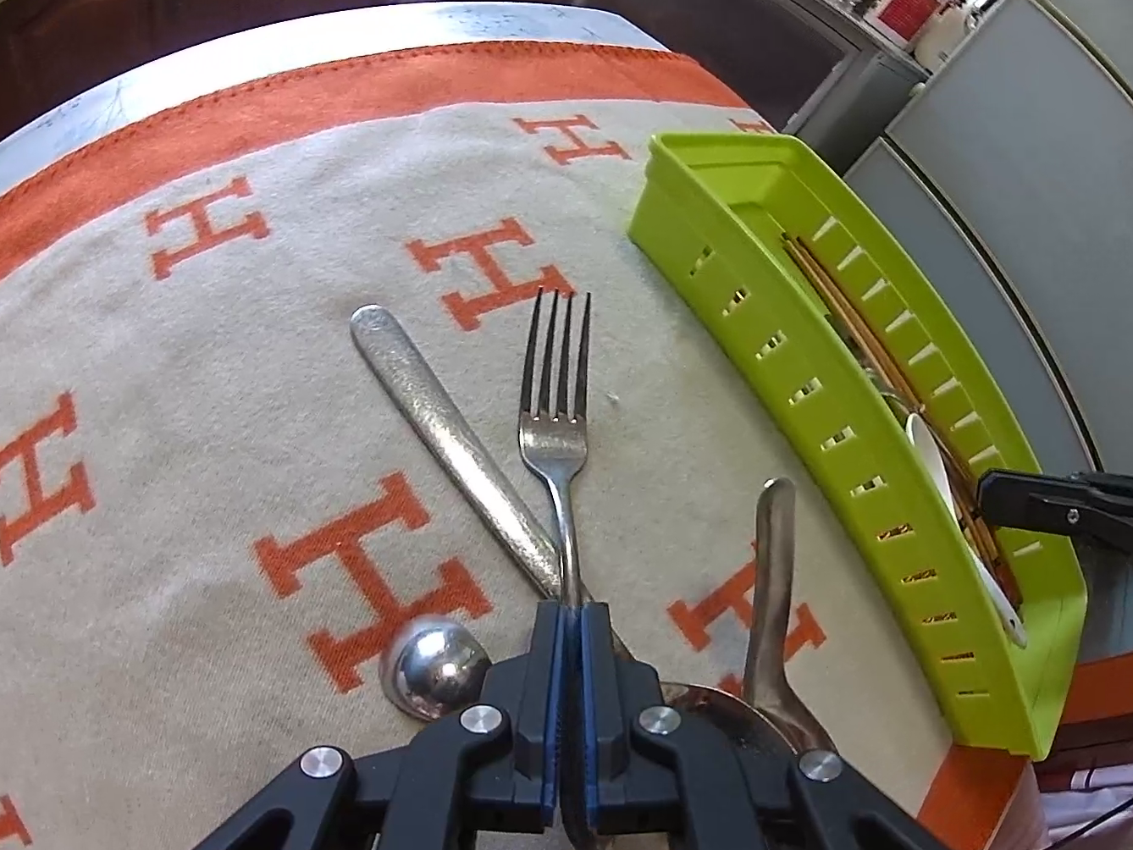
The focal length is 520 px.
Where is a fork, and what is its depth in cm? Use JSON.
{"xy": [551, 430], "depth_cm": 15.4}
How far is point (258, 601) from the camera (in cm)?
11.1
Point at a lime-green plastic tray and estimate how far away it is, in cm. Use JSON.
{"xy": [716, 205], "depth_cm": 15.7}
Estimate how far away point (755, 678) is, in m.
0.143
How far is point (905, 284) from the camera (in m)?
0.210
